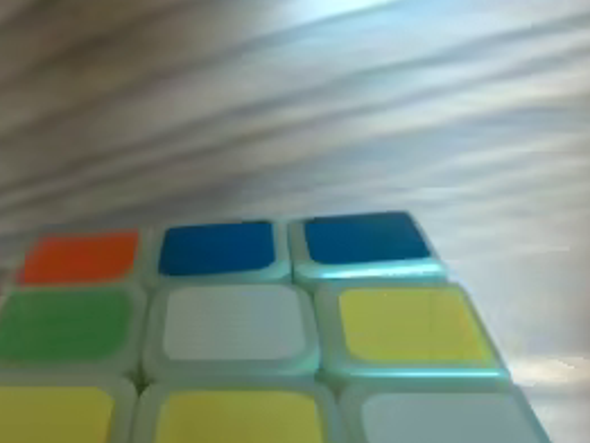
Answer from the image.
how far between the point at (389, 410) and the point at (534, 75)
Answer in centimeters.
My estimate is 14.0cm.
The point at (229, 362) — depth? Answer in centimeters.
Approximately 7.4cm.
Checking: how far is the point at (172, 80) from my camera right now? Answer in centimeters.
Approximately 18.2cm.
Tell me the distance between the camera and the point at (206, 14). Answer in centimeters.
That's 17.7cm.
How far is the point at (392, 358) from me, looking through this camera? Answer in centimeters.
That's 7.6cm.
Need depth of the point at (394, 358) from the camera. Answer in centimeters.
Around 7.6cm.
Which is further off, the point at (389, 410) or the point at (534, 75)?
The point at (534, 75) sits farther back.
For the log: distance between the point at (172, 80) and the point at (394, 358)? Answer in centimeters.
~12.4cm
